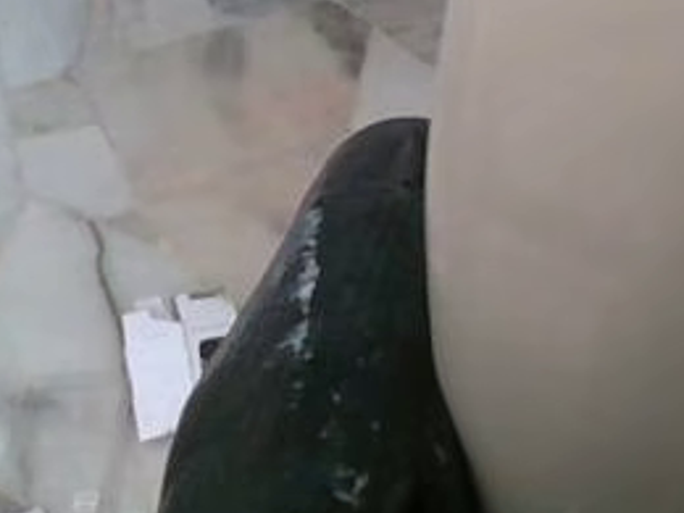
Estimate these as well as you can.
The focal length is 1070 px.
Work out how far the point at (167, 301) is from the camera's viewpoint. Around 1089 mm.
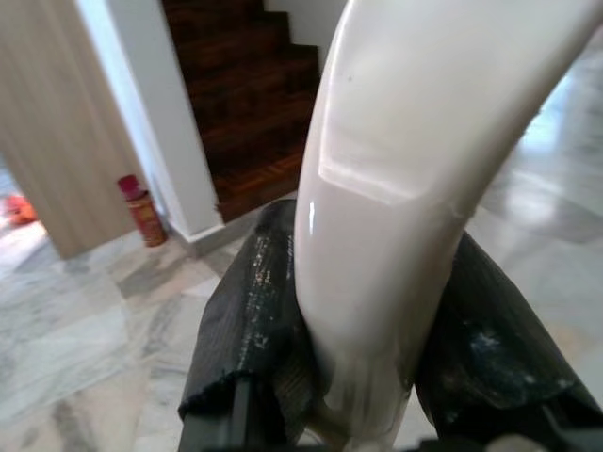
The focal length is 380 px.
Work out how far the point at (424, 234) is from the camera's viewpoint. Around 84 mm.
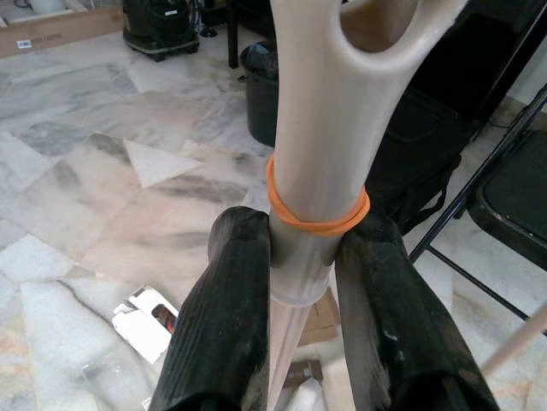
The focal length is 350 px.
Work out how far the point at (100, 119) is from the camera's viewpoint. Around 1294 mm.
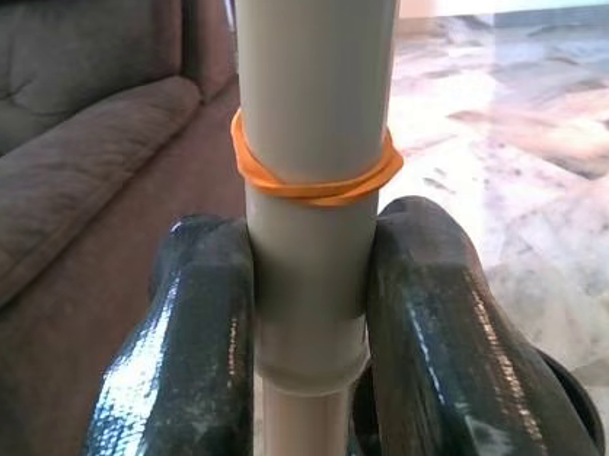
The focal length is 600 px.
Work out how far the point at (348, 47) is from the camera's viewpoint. Around 70 mm.
